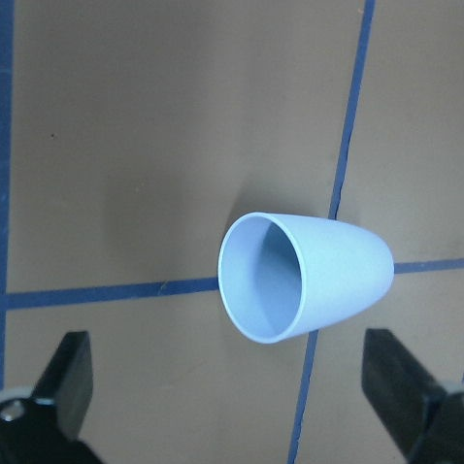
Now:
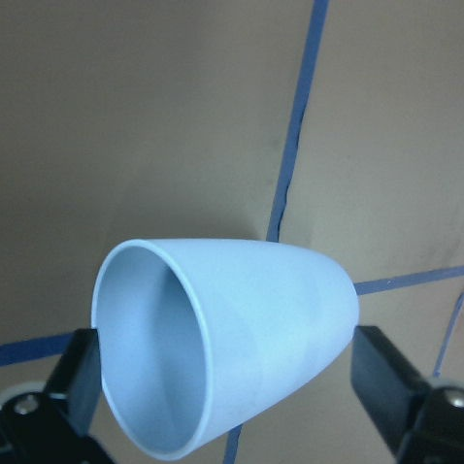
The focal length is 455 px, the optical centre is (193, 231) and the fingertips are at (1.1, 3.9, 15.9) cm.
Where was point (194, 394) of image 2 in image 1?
[286, 306]
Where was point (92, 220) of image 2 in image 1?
[220, 205]
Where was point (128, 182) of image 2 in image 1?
[241, 181]
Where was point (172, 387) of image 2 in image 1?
[268, 302]
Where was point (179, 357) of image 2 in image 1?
[274, 285]
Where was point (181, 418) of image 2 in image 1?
[275, 320]
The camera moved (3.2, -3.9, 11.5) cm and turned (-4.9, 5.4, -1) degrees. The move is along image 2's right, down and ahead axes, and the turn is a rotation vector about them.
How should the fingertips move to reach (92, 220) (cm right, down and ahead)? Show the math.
Match in image 1: (220, 205)
Lens distortion: small
Without the rotation = (220, 205) rotated by (4.9, -5.4, 1) degrees = (178, 166)
Disparity in x = 178 - 92 = 86 px
Pixels from centre = 178 - 193 = -15 px
Depth = (focal length · move right - pixels from centre · move ahead) / disparity = (455 · 3.2 - (-15) · 11.5) / 86 = (1456 - (-172.5)) / 86 = 1628.5 / 86 = 18.9 cm
Right of the camera = (x - centre x) · depth / focal length = (92 - 193) · 18.9 / 455 = -4.2 cm
Down from the camera = (y - centre y) · depth / focal length = (220 - 231) · 18.9 / 455 = -0.5 cm
From the fingertips = (right, down, depth) - fingertips = (-4.2, -0.5, 18.9) - (1.1, 3.9, 15.9) = (-5.3, -4.4, 3.0) cm
Between the fingers? no
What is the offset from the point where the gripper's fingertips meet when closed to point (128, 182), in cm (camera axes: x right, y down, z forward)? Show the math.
Match in image 1: (241, 181)
Lens distortion: small
Without the rotation = (241, 181) rotated by (4.9, -5.4, 1) degrees = (199, 142)
Disparity in x = 199 - 128 = 71 px
Pixels from centre = 199 - 193 = 6 px
Depth = (focal length · move right - pixels from centre · move ahead) / disparity = (455 · 3.2 - 6 · 11.5) / 71 = (1456 - 69) / 71 = 1387 / 71 = 19.5 cm
Right of the camera = (x - centre x) · depth / focal length = (128 - 193) · 19.5 / 455 = -2.8 cm
Down from the camera = (y - centre y) · depth / focal length = (182 - 231) · 19.5 / 455 = -2.1 cm
From the fingertips = (right, down, depth) - fingertips = (-2.8, -2.1, 19.5) - (1.1, 3.9, 15.9) = (-3.9, -6.0, 3.6) cm
Between the fingers? no
